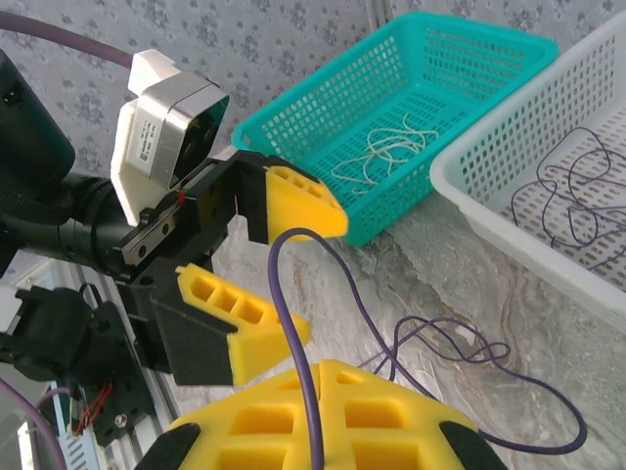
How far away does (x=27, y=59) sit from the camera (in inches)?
20.64

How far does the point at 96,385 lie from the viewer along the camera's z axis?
1.485 ft

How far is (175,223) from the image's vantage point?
0.674 ft

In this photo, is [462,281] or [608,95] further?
[608,95]

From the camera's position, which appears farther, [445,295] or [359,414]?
[445,295]

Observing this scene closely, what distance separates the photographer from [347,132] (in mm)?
614

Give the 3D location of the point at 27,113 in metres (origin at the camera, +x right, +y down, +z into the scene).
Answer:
(-0.134, -0.057, 0.177)

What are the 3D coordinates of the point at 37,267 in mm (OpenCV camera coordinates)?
(-487, 57, 666)

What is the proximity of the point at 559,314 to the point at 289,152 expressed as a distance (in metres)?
0.41

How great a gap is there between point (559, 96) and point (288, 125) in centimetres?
34.7

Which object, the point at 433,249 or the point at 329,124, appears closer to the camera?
the point at 433,249

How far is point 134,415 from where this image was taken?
0.43 metres

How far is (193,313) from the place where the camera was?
0.503ft

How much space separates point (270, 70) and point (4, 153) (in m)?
0.65

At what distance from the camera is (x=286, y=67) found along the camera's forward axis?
0.76 m

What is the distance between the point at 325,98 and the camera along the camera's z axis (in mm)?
575

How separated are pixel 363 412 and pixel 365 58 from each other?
59.2cm
